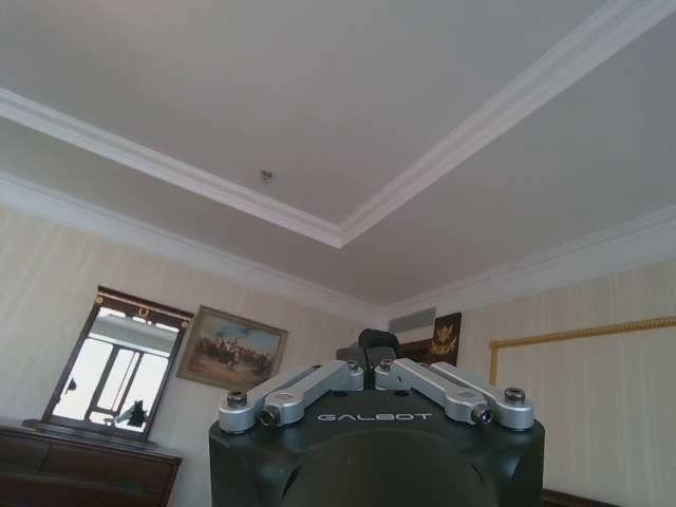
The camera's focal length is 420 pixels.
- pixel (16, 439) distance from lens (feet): 8
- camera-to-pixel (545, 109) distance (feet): 5
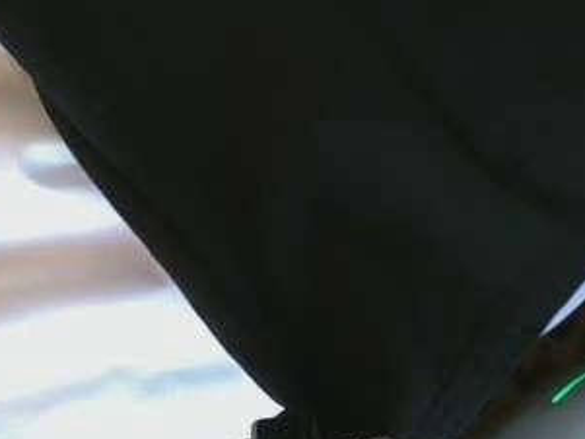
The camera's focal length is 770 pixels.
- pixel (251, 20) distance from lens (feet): 1
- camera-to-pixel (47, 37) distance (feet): 1
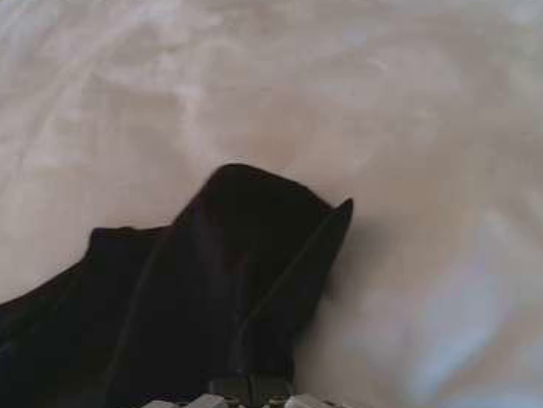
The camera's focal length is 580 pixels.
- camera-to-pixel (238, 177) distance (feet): 1
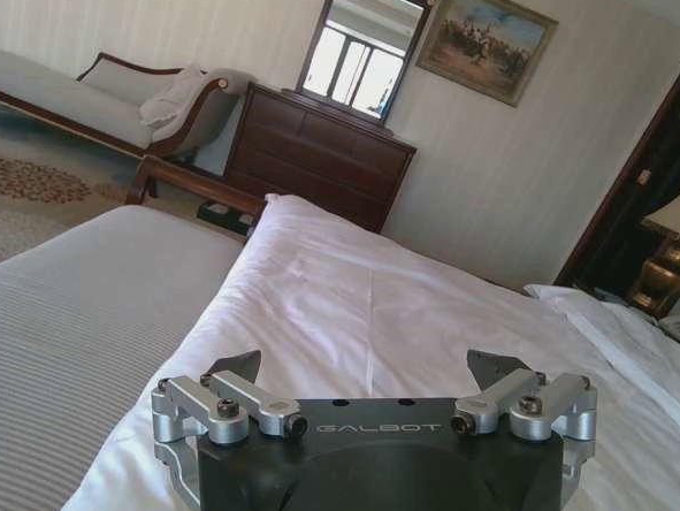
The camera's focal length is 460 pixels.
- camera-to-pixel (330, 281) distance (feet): 4
